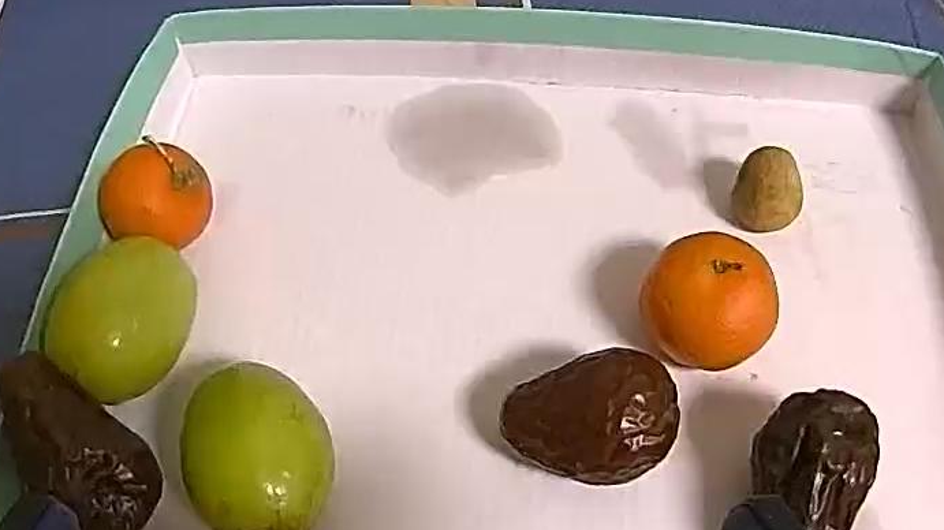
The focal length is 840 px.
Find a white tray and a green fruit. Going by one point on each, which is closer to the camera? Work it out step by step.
White tray: pixel (447, 194), depth ≈ 26.8 cm
Green fruit: pixel (257, 447), depth ≈ 19.2 cm
Depths: 19.2 < 26.8
Answer: green fruit
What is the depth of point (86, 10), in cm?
34.1
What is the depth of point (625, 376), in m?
0.197
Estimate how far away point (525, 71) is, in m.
0.290
